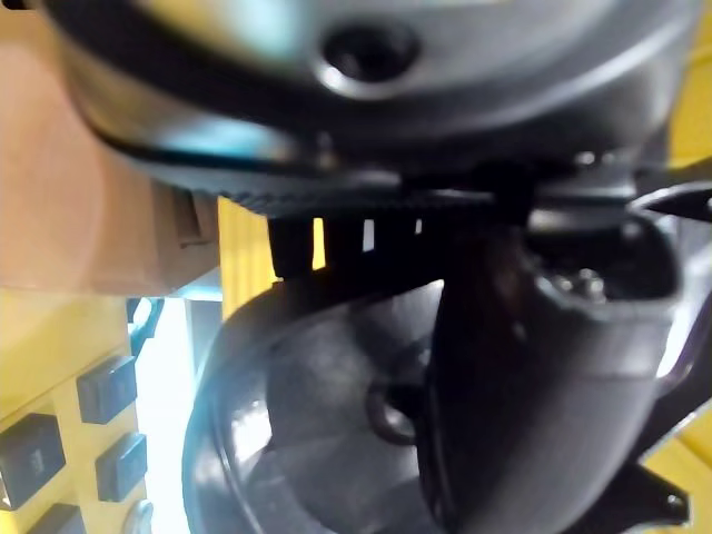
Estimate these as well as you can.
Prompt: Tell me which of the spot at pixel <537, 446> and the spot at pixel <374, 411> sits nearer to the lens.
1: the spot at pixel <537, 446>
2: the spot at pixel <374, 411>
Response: 1

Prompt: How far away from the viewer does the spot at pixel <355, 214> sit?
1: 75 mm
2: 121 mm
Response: 1

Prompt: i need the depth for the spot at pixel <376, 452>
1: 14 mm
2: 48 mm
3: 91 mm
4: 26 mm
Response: 3

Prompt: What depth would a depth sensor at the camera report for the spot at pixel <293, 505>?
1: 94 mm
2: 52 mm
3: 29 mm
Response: 1

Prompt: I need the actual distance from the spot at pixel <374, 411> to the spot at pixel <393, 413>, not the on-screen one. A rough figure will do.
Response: 5 mm

